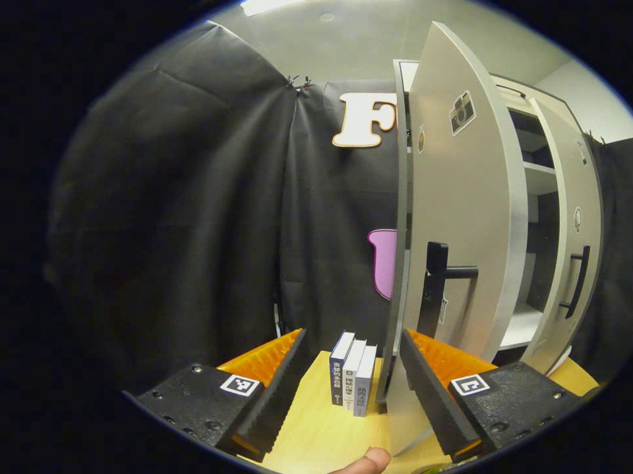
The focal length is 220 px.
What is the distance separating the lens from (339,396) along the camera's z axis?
1.453ft

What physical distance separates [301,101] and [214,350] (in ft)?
3.649

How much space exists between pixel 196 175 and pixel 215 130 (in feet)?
0.486

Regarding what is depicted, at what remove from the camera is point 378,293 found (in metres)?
0.727

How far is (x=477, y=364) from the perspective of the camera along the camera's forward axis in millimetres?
64

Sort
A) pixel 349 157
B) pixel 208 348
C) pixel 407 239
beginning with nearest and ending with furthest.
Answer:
pixel 407 239 → pixel 208 348 → pixel 349 157

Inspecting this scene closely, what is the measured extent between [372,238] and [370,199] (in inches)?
6.11

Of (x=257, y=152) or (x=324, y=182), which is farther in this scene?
(x=324, y=182)

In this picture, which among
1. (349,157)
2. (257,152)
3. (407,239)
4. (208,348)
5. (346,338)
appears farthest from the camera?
(349,157)

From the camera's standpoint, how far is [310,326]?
782 mm

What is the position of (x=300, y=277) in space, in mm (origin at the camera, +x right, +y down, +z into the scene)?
(-62, 168, 761)

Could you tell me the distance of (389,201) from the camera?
67.9cm

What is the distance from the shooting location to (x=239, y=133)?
52.8 centimetres

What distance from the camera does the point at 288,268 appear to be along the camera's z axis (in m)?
0.760

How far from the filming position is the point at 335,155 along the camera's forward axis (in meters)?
0.733

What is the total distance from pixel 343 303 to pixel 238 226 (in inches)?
19.41

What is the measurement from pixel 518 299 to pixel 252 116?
3.676 feet

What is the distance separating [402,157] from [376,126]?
0.459 m

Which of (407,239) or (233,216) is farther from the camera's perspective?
(233,216)

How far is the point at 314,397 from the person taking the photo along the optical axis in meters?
0.506

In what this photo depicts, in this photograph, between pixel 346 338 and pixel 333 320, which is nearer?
pixel 346 338

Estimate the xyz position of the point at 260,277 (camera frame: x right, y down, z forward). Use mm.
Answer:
(-189, 148, 666)

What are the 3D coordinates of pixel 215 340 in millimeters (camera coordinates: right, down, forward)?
(-294, 312, 466)
